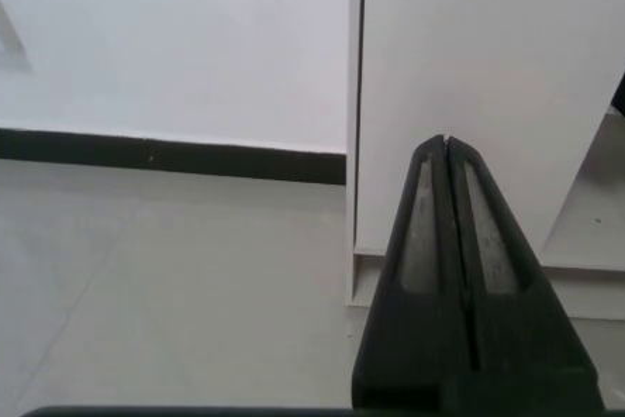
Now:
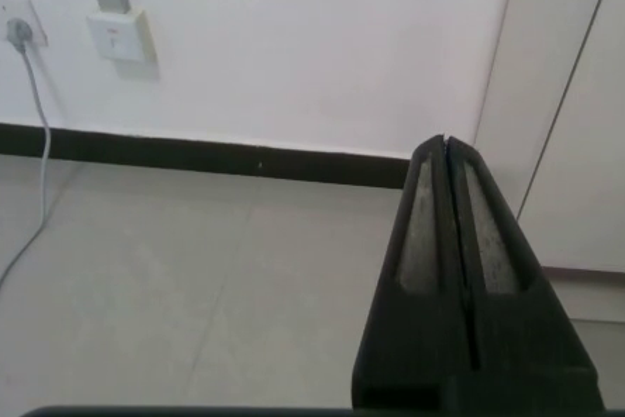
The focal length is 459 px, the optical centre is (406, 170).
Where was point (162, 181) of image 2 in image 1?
[46, 173]
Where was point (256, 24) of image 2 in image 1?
[115, 13]
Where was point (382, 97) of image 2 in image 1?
[255, 87]
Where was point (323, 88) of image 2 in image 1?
[194, 77]
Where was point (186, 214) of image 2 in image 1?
[64, 206]
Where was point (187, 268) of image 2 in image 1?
[54, 259]
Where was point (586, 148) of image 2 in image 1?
[394, 129]
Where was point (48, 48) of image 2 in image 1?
out of view
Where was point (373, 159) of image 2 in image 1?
[258, 150]
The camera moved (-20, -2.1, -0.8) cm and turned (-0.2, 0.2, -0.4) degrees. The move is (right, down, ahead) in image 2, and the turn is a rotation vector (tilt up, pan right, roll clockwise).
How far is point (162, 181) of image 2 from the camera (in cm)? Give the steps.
Match in image 1: (46, 173)
Lens distortion: small
Without the rotation = (46, 173) rotated by (0.2, -0.2, 0.4) degrees = (43, 169)
Parallax in x = 43 - 162 = -119 px
Pixels from centre = 43 - 406 = -363 px
Depth = (focal length * move right - pixels from centre * move ahead) / parallax = (459 * (-20) - (-363) * (-0.8)) / (-119) = (-9180 - 290.4) / (-119) = -9470.4 / (-119) = 79.6 cm
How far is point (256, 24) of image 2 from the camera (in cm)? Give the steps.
Match in image 1: (115, 13)
Lens distortion: small
Without the rotation = (115, 13) rotated by (0.2, -0.2, 0.4) degrees = (114, 9)
Parallax in x = 114 - 256 = -142 px
Pixels from centre = 114 - 406 = -292 px
Depth = (focal length * move right - pixels from centre * move ahead) / parallax = (459 * (-20) - (-292) * (-0.8)) / (-142) = (-9180 - 233.6) / (-142) = -9413.6 / (-142) = 66.3 cm
